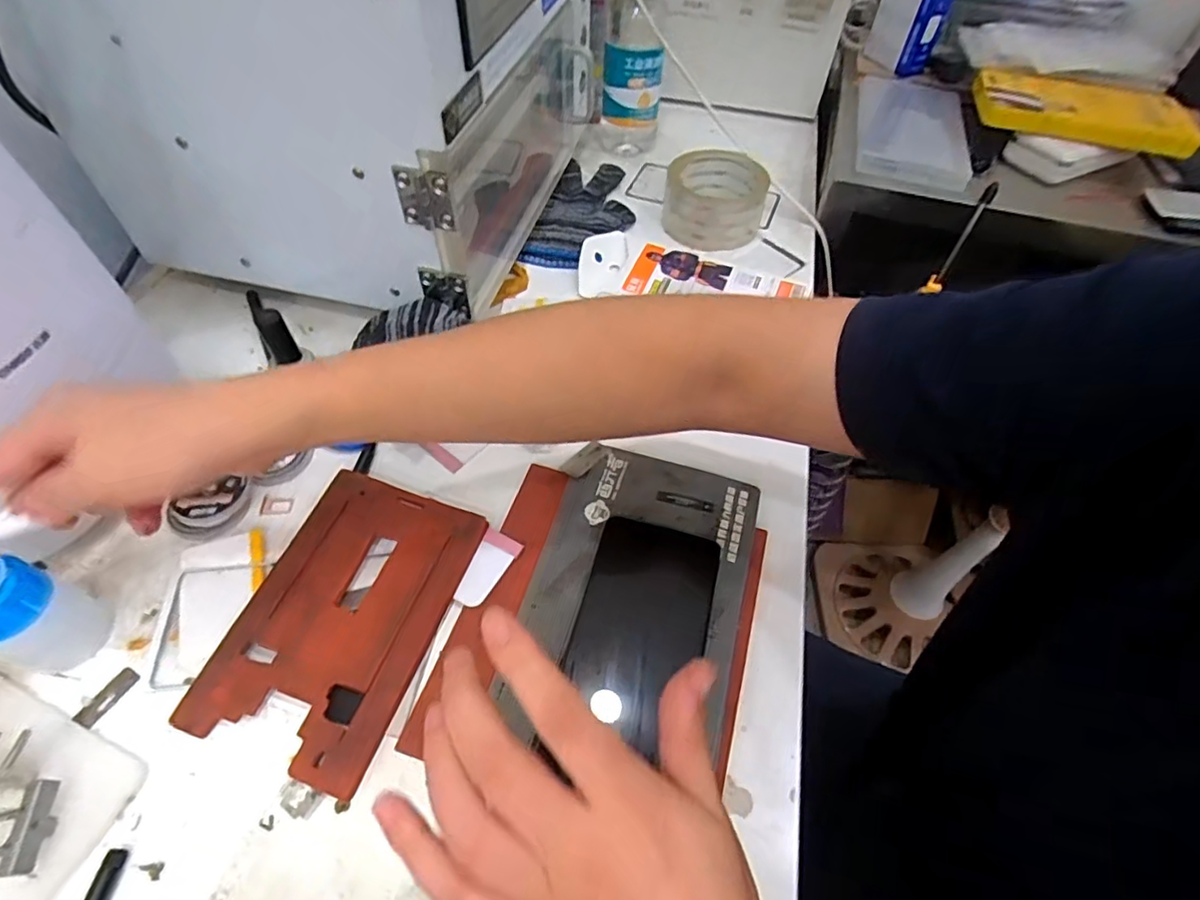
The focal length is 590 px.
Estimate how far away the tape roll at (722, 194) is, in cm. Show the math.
Edge pixels: (663, 200), (765, 200)
Physical span ≈ 10.4 cm
Span in the image = 765 - 663 = 102 px
Distance = focal length * physical span / span in the image = 590 * 10.4 / 102 = 60.2 cm
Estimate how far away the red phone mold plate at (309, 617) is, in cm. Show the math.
Edge pixels: (430, 499), (292, 778)
Physical span ≈ 18.6 cm
Span in the image = sqrt((430 - 292)^2 + (778 - 499)^2) = 311 px
Distance = focal length * physical span / span in the image = 590 * 18.6 / 311 = 35.3 cm
